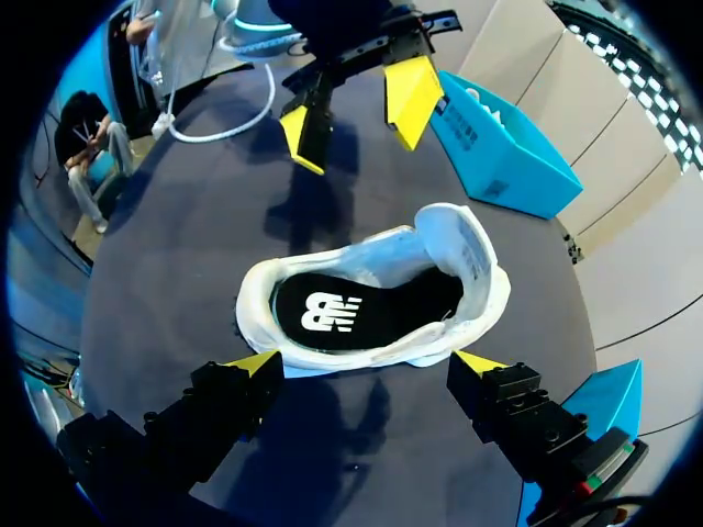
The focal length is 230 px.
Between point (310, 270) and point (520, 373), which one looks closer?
point (520, 373)

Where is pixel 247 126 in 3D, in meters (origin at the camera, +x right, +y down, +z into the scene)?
(-0.225, -0.270, 0.332)

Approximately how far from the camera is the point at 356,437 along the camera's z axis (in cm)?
18.6

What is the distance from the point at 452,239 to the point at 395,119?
8.1cm

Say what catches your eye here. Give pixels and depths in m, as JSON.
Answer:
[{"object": "black insole", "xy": [331, 313], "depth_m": 0.168}]

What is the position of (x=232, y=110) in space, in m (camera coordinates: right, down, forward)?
(-0.298, -0.353, 0.355)

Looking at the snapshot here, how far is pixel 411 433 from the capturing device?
19.8 centimetres

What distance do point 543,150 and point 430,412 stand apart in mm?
666

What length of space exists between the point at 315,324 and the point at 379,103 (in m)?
0.567

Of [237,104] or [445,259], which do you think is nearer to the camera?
[445,259]

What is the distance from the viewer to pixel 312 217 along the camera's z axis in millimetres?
280

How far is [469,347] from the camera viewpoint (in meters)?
0.256

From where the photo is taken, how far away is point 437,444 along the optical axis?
7.72 inches

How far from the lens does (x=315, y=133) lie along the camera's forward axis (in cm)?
10.9

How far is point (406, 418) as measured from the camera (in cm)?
20.4

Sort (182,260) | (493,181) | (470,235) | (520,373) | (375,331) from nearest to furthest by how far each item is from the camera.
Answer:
(520,373) → (470,235) → (375,331) → (182,260) → (493,181)

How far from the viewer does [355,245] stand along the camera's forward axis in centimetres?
16.9

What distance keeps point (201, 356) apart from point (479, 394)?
24.1 cm
